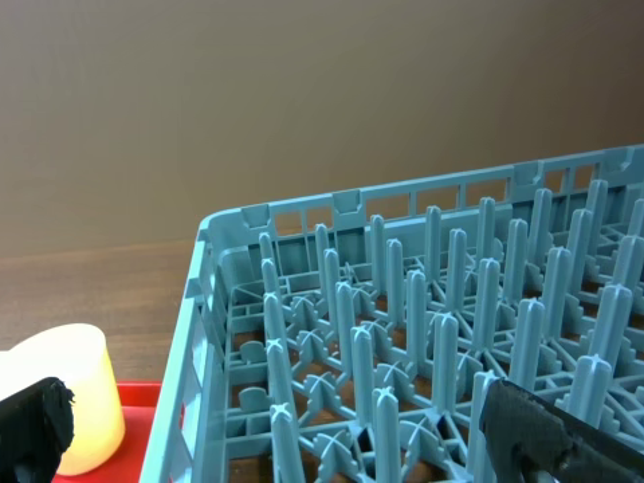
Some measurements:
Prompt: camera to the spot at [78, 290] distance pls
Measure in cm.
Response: 53.9

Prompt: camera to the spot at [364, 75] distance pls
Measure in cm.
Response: 55.9

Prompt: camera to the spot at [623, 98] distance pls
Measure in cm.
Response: 58.4

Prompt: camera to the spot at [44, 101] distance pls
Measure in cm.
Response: 55.7

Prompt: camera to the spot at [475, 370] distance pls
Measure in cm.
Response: 32.5

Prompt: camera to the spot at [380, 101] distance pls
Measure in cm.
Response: 57.3

